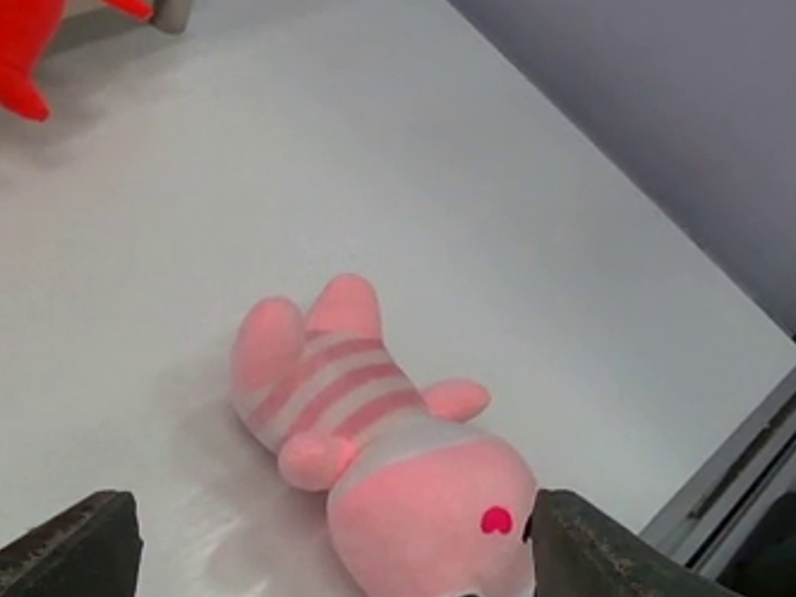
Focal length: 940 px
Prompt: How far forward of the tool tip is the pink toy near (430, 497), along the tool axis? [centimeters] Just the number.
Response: 13.7

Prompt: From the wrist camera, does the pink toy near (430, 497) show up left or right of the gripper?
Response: right

